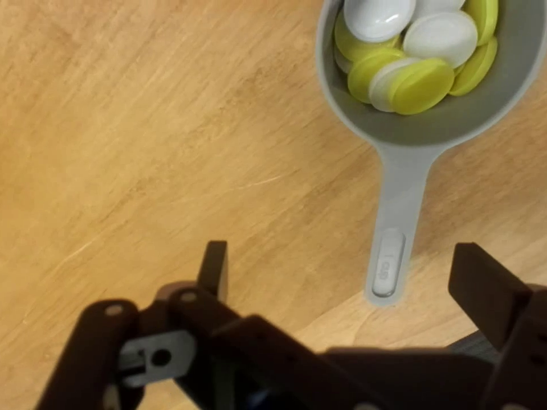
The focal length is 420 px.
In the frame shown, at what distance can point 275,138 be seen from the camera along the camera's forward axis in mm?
244

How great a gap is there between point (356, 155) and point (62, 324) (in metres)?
0.264

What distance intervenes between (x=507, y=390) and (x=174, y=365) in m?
0.080

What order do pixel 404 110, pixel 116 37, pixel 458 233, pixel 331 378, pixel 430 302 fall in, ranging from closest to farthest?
pixel 331 378 < pixel 404 110 < pixel 116 37 < pixel 458 233 < pixel 430 302

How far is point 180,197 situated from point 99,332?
175mm

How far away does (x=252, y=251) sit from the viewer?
27.8 cm

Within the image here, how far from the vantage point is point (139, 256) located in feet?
0.956

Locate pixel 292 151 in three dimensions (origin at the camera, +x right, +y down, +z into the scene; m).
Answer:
(0.011, -0.032, 0.246)

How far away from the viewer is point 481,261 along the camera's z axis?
0.142 meters

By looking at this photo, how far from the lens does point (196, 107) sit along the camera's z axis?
0.243 meters

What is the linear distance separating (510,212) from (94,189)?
0.257m

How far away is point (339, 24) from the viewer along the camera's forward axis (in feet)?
0.646

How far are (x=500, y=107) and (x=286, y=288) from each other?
6.76 inches

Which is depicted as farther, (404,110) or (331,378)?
(404,110)

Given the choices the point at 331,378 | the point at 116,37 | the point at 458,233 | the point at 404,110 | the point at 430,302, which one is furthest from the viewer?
the point at 430,302

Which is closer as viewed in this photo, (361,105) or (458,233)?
(361,105)

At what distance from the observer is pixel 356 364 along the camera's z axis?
9.3 centimetres

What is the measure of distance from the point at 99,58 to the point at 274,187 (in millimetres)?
126

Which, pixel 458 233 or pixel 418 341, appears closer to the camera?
pixel 458 233

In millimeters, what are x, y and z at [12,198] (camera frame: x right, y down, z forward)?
(-182, -5, 286)

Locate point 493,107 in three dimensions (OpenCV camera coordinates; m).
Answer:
(0.089, -0.040, 0.174)

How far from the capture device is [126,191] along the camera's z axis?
271 mm

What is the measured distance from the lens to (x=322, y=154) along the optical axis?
24.5cm
